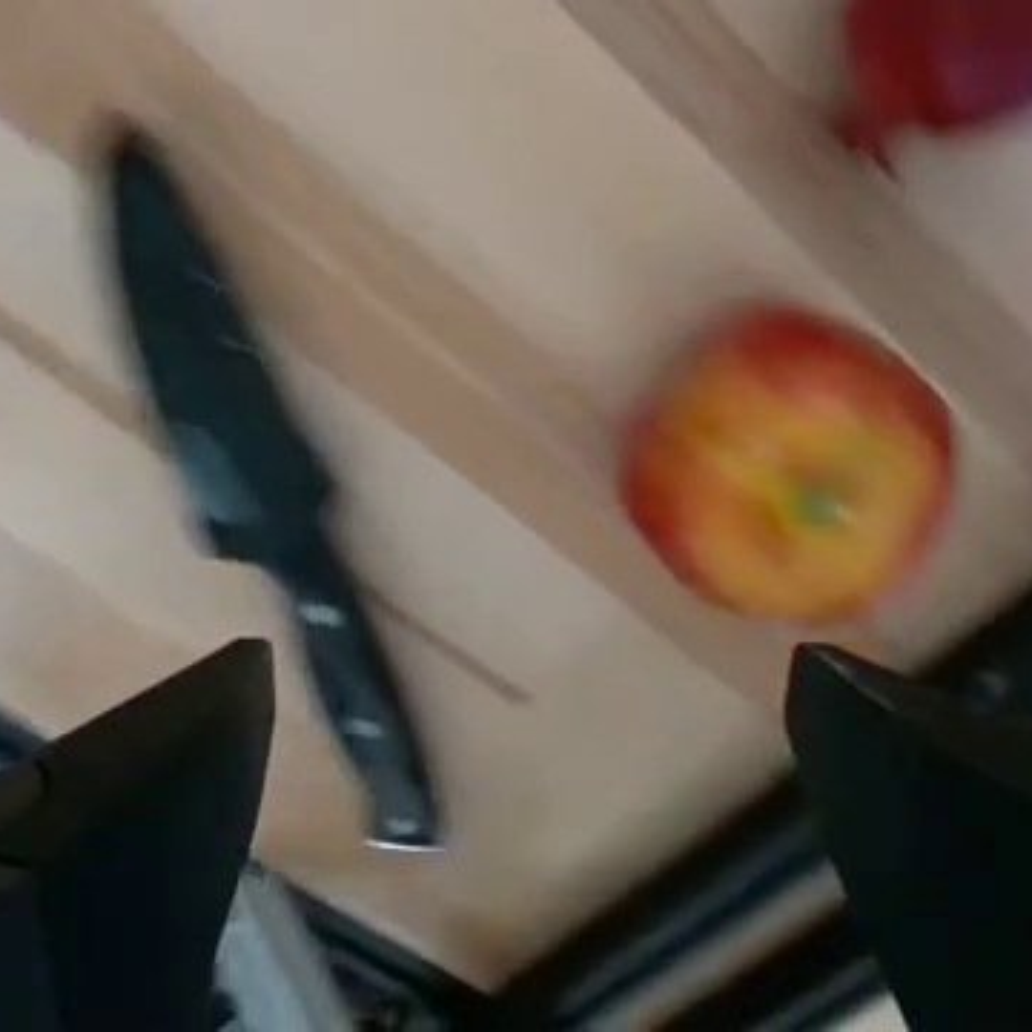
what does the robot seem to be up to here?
probably picking up something from a wooden board
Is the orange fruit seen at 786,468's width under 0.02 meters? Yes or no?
no
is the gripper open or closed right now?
it's open
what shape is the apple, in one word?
round
